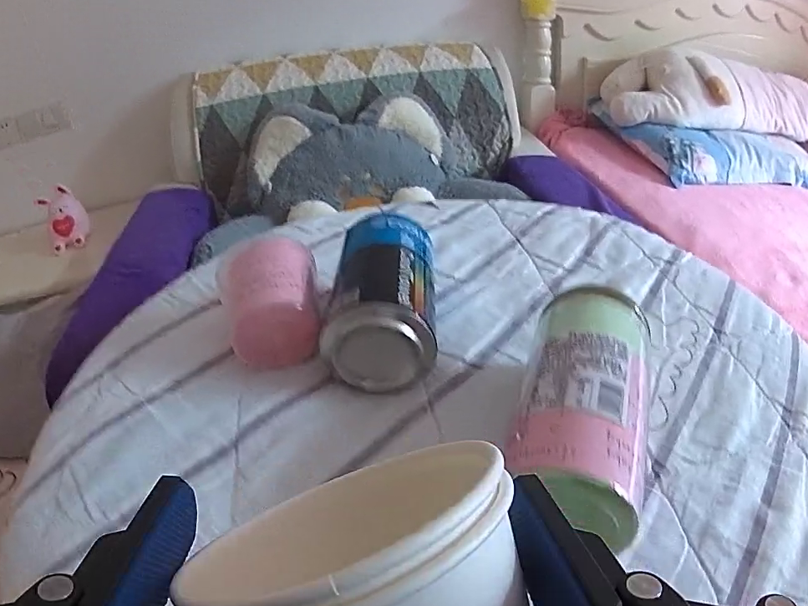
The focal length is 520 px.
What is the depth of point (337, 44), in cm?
105.1
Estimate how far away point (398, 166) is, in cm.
89.3
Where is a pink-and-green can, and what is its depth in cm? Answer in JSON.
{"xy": [576, 433], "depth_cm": 17.7}
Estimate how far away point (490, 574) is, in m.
0.077
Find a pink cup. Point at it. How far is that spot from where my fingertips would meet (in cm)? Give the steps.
Where the fingertips would meet: pixel (344, 482), depth: about 13.1 cm
Pink cup: pixel (266, 282), depth: about 30.0 cm
Forward = object depth - fingertip depth = 30.0 - 13.1 = 16.9 cm
Right of the fingertips: about -4.6 cm
Down from the fingertips: about -7.3 cm
Distance = sqrt(forward^2 + right^2 + down^2) = sqrt(16.9^2 + (-4.6)^2 + (-7.3)^2) = 19.0 cm
